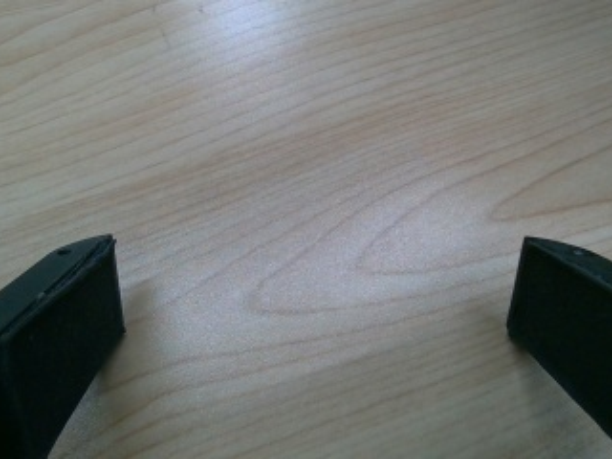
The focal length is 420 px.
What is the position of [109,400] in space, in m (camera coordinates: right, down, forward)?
(-0.043, 0.038, 0.088)

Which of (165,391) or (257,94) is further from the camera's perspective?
(257,94)

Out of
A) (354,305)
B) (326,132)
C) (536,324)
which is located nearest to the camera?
(536,324)

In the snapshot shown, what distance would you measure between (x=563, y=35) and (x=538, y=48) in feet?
0.040

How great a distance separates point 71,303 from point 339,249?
6.3cm

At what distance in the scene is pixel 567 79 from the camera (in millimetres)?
139

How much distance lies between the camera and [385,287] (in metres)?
0.103

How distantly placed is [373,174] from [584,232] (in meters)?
0.057

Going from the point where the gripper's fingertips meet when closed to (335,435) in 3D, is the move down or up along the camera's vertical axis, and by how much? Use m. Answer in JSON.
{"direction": "down", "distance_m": 0.036}

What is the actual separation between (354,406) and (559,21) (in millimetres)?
150

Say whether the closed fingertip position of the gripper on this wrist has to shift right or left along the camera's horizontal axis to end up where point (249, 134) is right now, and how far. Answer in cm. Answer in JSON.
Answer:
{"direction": "left", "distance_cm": 1.8}

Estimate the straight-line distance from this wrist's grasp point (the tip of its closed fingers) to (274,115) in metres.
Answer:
0.045

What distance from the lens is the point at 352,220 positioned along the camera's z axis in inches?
4.38

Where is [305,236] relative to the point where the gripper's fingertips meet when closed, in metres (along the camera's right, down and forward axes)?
(-0.002, -0.006, -0.006)

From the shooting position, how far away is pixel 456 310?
102 mm

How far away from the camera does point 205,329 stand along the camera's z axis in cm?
9.6

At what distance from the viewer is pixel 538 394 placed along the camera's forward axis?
0.311ft

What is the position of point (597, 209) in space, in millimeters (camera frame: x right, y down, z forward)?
(79, -5, 117)

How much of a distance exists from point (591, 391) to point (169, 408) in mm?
78

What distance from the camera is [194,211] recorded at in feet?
0.359

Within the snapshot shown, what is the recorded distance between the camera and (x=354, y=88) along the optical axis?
13.2cm

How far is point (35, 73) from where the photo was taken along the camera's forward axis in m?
0.128

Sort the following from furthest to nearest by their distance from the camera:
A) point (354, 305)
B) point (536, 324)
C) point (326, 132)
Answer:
point (326, 132) → point (354, 305) → point (536, 324)

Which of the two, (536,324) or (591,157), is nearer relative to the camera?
(536,324)

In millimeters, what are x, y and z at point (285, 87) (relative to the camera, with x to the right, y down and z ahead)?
(-7, -45, 131)

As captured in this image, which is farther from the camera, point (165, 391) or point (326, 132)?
point (326, 132)

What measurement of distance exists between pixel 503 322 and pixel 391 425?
37mm
